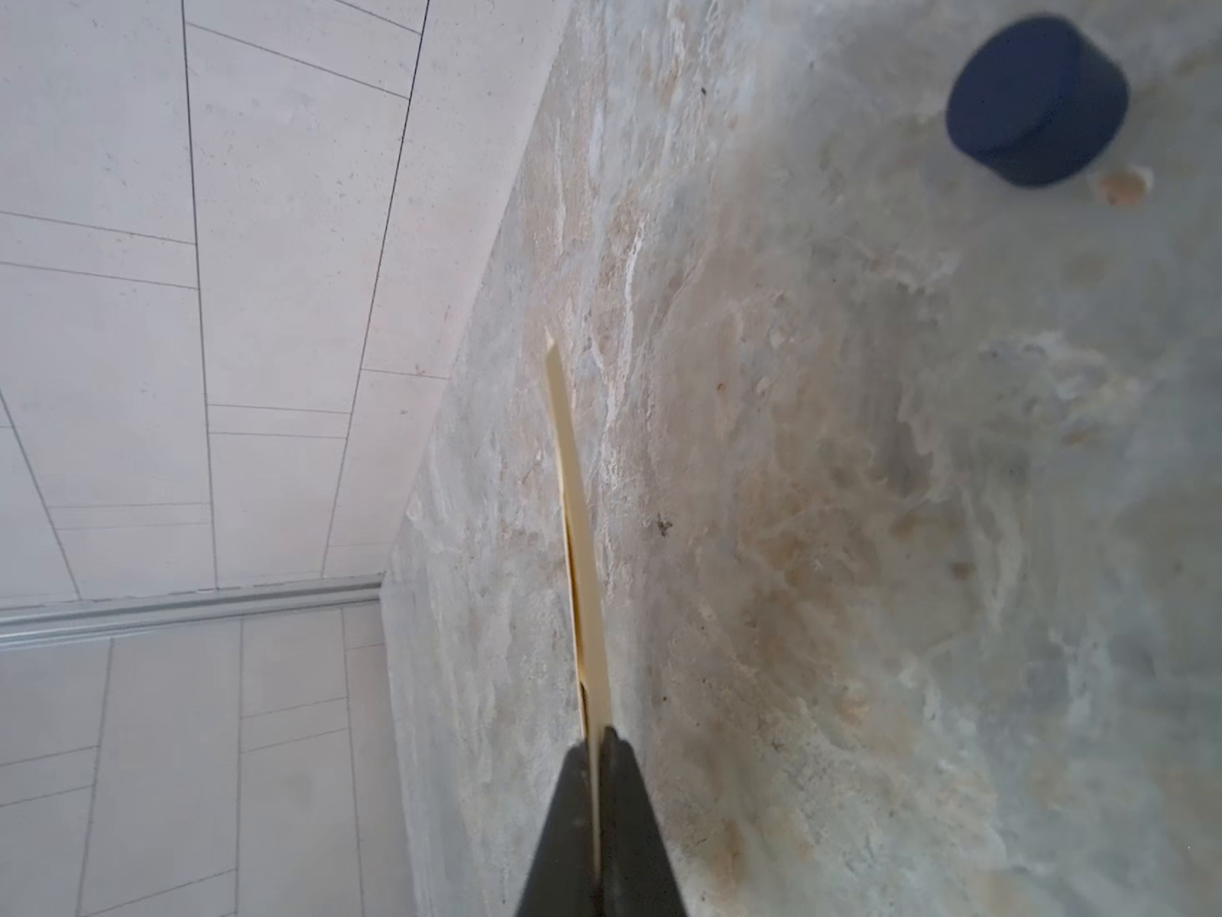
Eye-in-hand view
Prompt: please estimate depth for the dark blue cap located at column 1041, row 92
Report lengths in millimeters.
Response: ~112 mm

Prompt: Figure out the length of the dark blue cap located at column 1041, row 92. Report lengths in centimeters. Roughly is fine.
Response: ~3 cm

